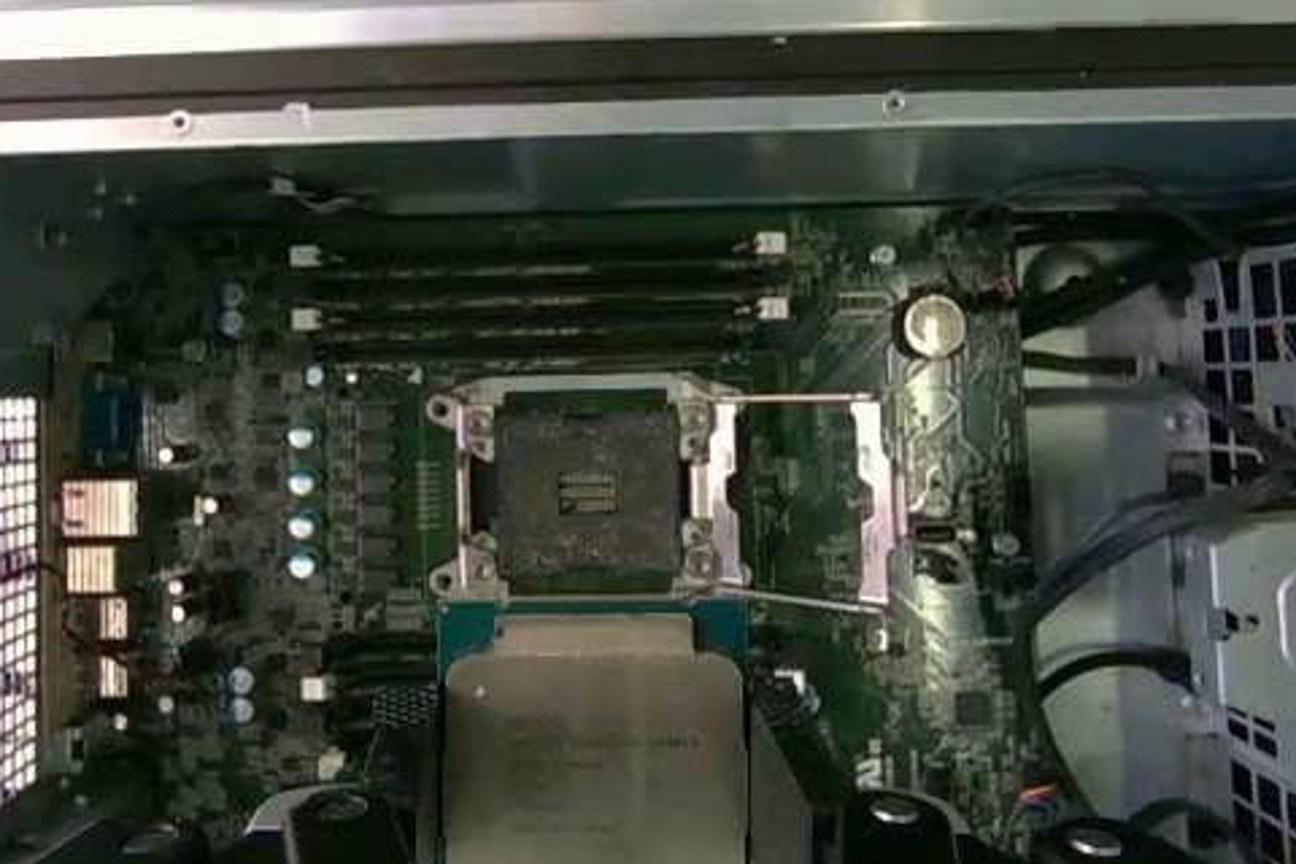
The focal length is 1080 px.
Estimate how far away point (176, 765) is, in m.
0.344
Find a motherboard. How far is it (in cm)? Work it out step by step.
Pixel: (287, 379)
Opposite edges: (63, 524), (1027, 521)
Span in pixels = sqrt((1027 - 63)**2 + (524 - 521)**2) = 964 px
True span ~ 30.1 cm
Distance from the camera = focal length * true span / span in pixels = 1080 * 30.1 / 964 = 33.7 cm
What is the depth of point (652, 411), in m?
0.346
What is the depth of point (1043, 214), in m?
0.363
